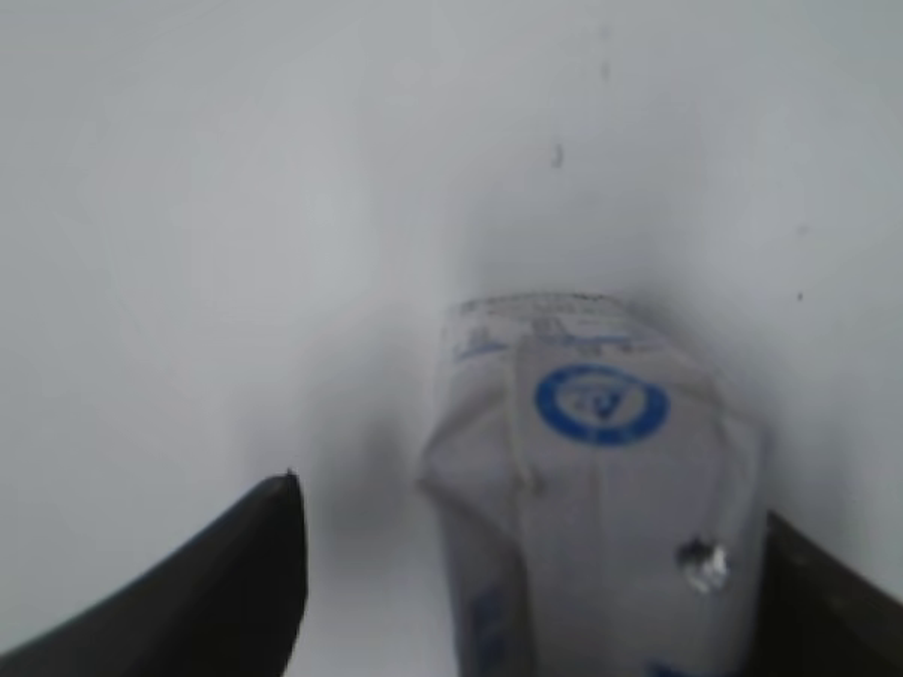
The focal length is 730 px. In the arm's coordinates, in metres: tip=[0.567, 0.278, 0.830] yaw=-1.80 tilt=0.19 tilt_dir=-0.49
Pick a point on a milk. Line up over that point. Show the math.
Milk: pixel (592, 496)
Where the gripper would land: (496, 552)
Gap right in the image ≈ 0.007 m
Gap up in the image ≈ 0.025 m
Image right, in the arm's axes = (cos(yaw), sin(yaw)) = (cos(-1.80), sin(-1.80)) = (-0.227, -0.974)
Image up, in the arm's axes = (-sin(yaw), cos(yaw)) = (0.974, -0.227)
Move = gap right × image right + gap up × image up = 0.007 × (-0.227, -0.974) + 0.025 × (0.974, -0.227) = (0.023, -0.012) m
New position = tip + move = (0.567, 0.278) + (0.023, -0.012) = (0.590, 0.266) m
Distance to move = √(0.023² + (-0.012)²) = 0.026 m
Lined up already (within 0.02 m)? 0.026 ≥ 0.02, so no
